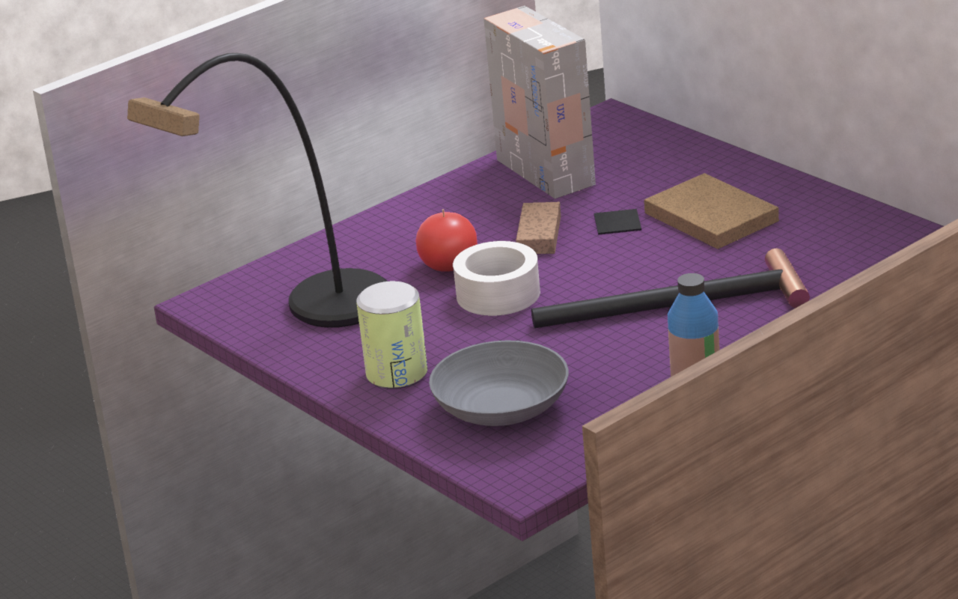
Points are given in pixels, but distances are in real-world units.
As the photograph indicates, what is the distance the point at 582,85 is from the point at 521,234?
0.23 metres

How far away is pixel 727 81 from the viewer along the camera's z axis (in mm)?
3280

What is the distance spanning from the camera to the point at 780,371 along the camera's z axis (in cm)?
254.0

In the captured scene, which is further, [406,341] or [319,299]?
[319,299]

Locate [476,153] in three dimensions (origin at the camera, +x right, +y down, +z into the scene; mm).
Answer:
(-4, -220, 3602)

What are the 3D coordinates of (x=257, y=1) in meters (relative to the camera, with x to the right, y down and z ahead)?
(-0.501, -0.671, 5.372)

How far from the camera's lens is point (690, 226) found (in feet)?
10.14

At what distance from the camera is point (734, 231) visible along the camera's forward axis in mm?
3067

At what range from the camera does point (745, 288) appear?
2.94 meters

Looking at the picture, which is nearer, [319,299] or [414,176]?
[319,299]

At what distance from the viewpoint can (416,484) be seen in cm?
375.1

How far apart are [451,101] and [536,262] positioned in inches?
24.55

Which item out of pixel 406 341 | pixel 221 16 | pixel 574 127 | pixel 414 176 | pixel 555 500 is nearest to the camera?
pixel 555 500

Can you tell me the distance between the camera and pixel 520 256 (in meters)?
3.00

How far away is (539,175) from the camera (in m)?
3.24

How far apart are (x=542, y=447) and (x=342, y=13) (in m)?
0.90

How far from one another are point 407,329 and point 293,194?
2.138ft
